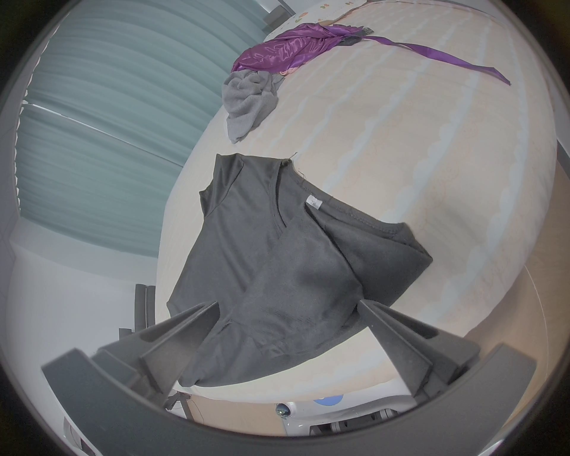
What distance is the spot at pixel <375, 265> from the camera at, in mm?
about 109mm

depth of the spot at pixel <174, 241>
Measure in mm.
about 583mm

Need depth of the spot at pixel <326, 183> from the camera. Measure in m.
about 0.168m

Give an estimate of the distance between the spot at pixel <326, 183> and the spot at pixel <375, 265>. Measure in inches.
about 4.0in

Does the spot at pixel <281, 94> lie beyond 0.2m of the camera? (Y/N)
Y

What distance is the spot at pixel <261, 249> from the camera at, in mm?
about 201mm

